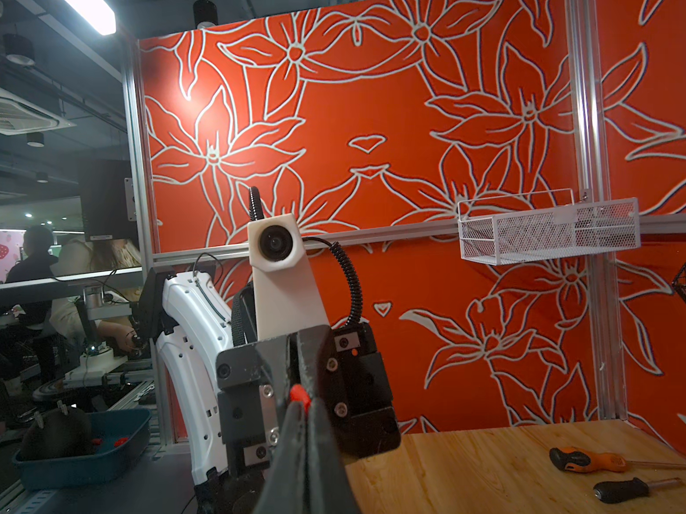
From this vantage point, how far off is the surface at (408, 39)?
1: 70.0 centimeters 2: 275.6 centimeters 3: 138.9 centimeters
1
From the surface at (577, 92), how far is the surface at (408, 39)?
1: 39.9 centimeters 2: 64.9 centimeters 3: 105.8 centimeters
1
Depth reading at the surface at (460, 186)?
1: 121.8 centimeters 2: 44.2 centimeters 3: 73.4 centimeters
3
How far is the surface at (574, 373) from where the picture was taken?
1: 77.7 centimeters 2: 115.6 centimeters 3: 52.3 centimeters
1
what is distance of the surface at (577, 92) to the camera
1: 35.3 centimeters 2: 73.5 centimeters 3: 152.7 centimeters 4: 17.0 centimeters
2
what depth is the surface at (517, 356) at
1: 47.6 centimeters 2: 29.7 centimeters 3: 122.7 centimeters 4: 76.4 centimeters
4
